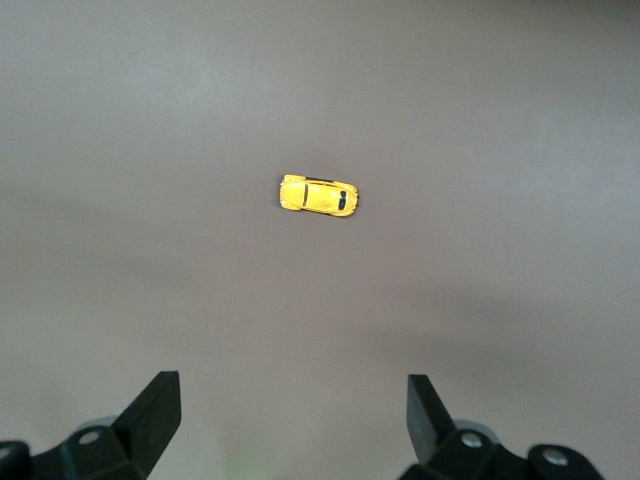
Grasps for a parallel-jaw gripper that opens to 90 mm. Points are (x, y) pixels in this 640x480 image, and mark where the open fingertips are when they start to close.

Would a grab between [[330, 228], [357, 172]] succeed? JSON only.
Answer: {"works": true}

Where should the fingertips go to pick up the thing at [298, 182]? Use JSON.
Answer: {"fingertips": [[316, 217], [322, 172]]}

